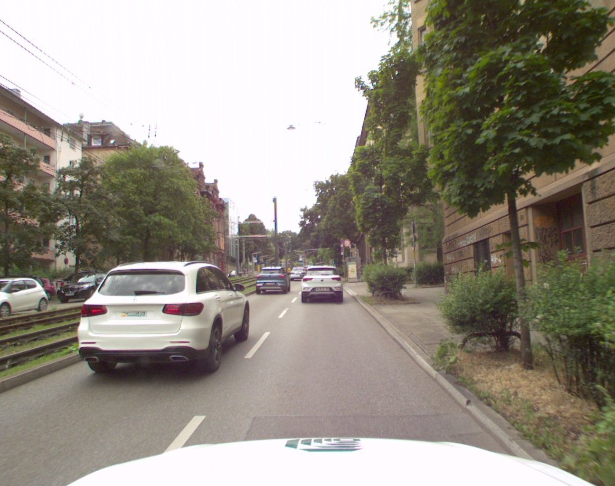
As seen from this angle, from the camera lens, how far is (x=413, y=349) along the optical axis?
745cm

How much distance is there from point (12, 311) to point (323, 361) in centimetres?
1463

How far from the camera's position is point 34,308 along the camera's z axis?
18255 mm

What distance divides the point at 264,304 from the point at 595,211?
12.8 m

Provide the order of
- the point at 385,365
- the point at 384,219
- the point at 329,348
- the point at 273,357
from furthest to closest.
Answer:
1. the point at 384,219
2. the point at 329,348
3. the point at 273,357
4. the point at 385,365

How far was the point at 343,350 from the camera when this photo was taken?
8.19 metres

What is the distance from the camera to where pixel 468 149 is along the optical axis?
208 inches

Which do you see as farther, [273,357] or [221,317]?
[273,357]

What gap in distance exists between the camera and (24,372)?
6.27 meters

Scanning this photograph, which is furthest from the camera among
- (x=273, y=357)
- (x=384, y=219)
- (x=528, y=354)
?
(x=384, y=219)

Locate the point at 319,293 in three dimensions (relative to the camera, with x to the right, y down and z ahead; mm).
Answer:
(489, 2012, 18333)

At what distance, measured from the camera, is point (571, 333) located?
357 cm

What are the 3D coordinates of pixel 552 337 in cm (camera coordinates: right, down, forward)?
(224, 86, 412)

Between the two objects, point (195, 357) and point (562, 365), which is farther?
point (195, 357)

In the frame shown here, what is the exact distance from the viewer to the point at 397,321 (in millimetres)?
10713

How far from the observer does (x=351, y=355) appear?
7.72 metres

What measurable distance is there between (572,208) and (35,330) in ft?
44.5

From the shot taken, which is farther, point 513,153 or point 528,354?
point 528,354

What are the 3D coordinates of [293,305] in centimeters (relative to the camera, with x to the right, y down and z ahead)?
(-53, 243, 1788)

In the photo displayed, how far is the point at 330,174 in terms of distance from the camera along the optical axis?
44.6 meters

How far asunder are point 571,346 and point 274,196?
48.6 meters

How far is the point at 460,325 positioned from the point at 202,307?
3462 mm

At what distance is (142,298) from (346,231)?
1420 inches
